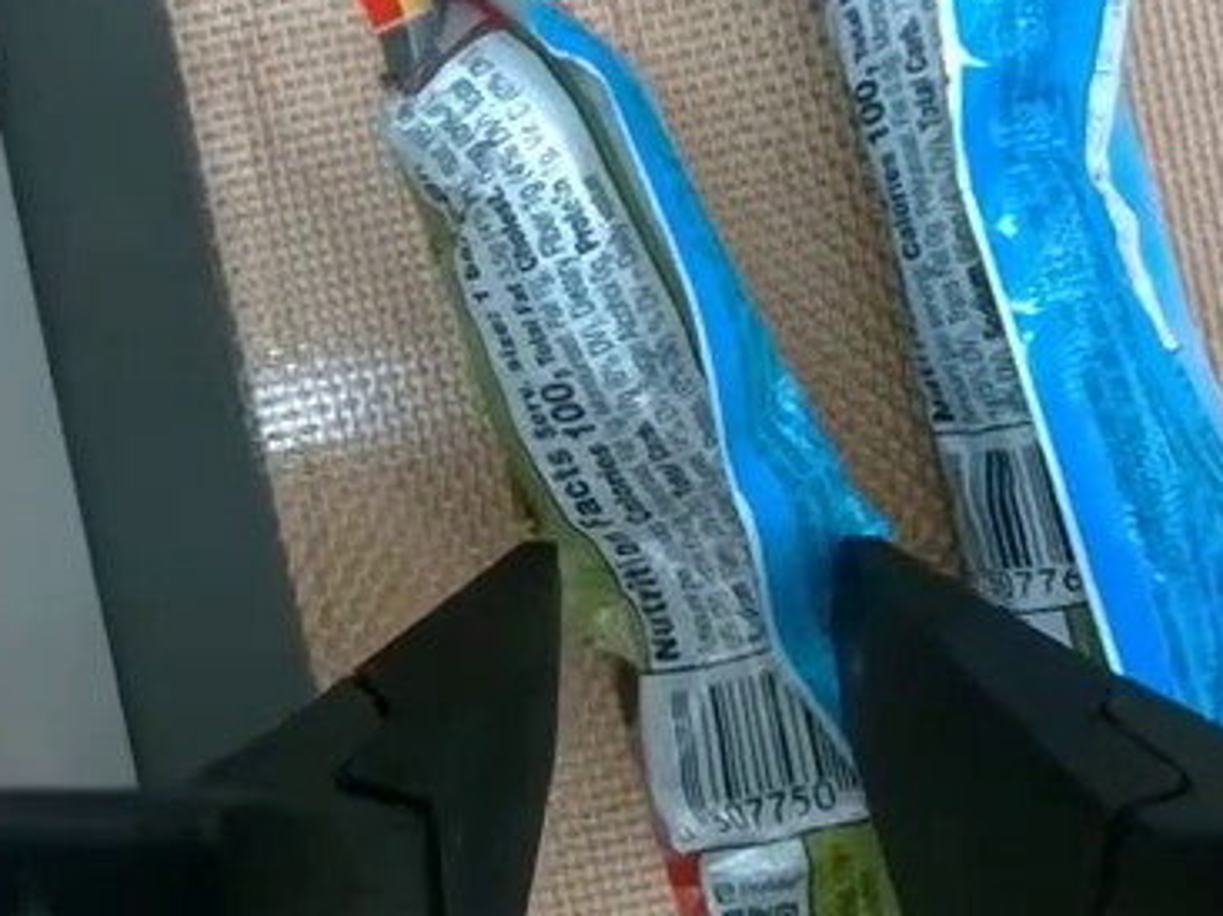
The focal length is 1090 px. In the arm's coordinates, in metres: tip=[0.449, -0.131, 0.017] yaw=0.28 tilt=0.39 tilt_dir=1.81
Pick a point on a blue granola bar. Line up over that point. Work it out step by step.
Blue granola bar: pixel (633, 429)
Spot straight below the gripper: (706, 594)
Error right in the picture ~ -0.008 m
Error up in the picture ~ 0.017 m
Picture right, in the arm's axes = (cos(yaw), sin(yaw)) = (cos(0.28), sin(0.28)) = (0.961, 0.276)
Picture up, in the arm's axes = (-sin(yaw), cos(yaw)) = (-0.276, 0.961)
Move = error right * picture right + error up * picture up = -0.008 * (0.961, 0.276) + 0.017 * (-0.276, 0.961) = (-0.012, 0.014) m
Target = tip + move = (0.449, -0.131) + (-0.012, 0.014) = (0.437, -0.117) m
Length of the move = sqrt((-0.012)**2 + 0.014**2) = 0.018 m
Lined up before the move (within 0.02 m)? 0.018 < 0.02, so yes
